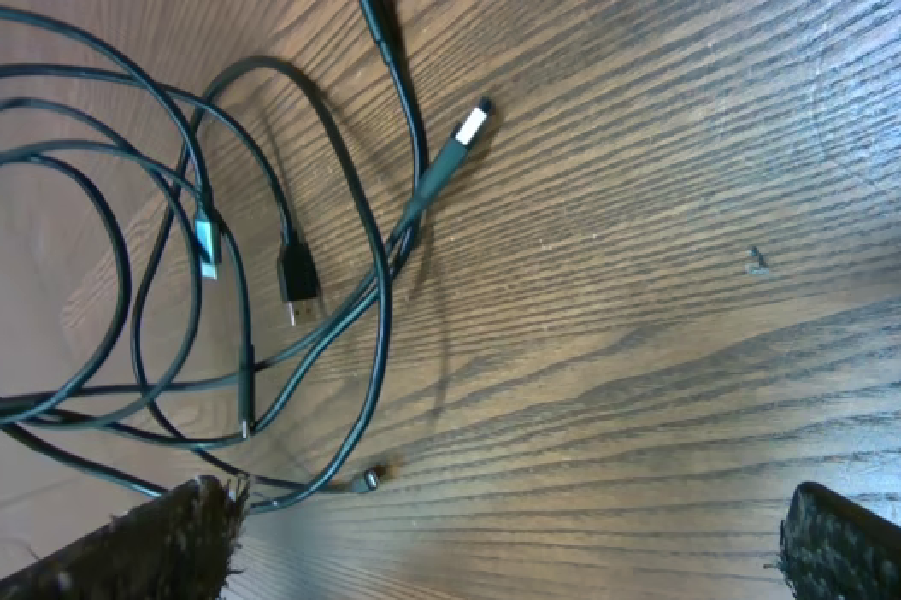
The plug at pixel (296, 272) sits 9 inches from the gripper's fingertips.
